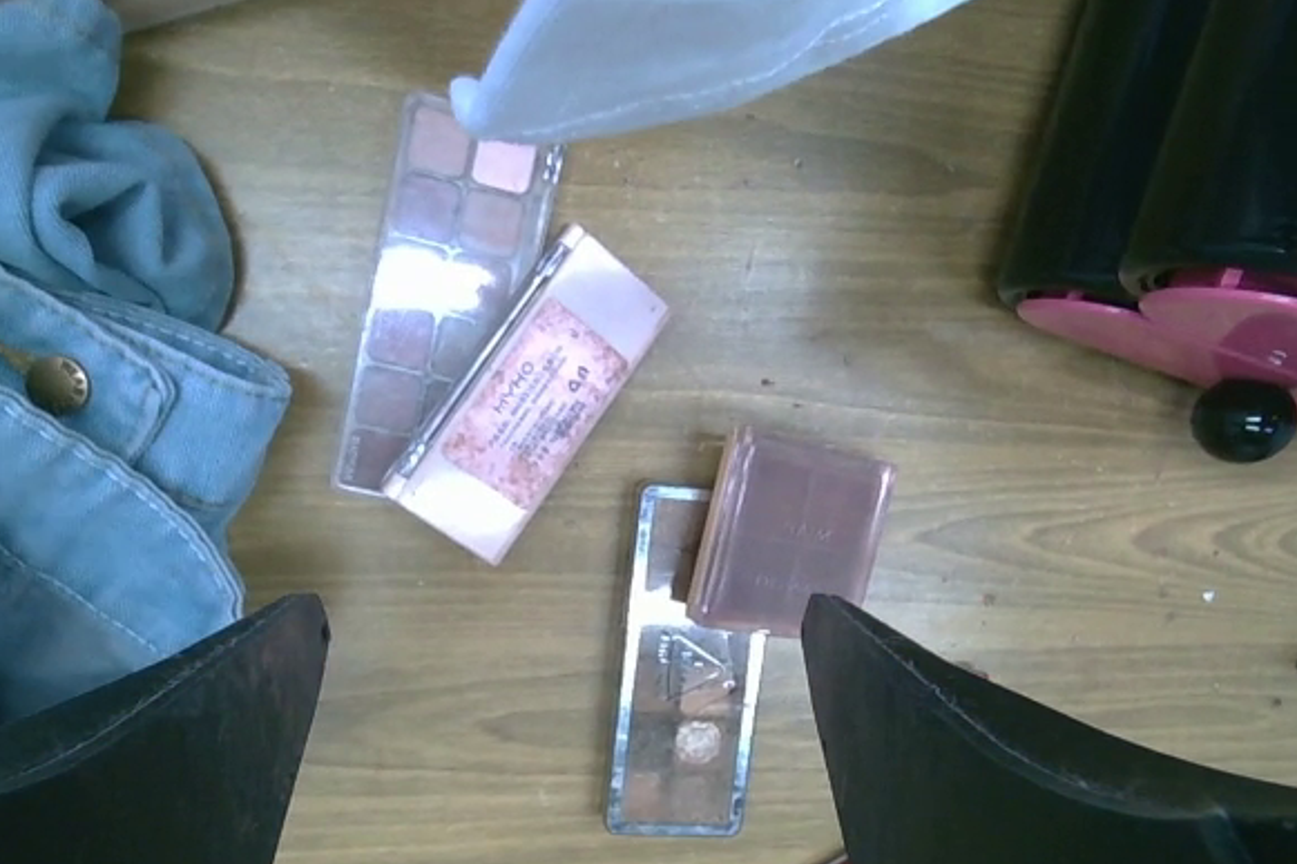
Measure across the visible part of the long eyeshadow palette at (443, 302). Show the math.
Actual size ≈ 4.3 cm
Opposite edges: (370, 289), (502, 314)
Apparent size = √((502 − 370)² + (314 − 289)²) = 134 px
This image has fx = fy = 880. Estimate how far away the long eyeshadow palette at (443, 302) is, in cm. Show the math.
Distance from the camera = focal length × actual size ÷ apparent size = 880 × 4.3 ÷ 134 = 28.2 cm
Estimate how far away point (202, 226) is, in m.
0.258
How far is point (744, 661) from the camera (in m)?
0.315
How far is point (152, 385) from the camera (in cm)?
23.7
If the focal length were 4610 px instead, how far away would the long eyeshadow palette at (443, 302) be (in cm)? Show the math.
Distance from the camera = focal length × actual size ÷ apparent size = 4610 × 4.3 ÷ 134 = 147.9 cm
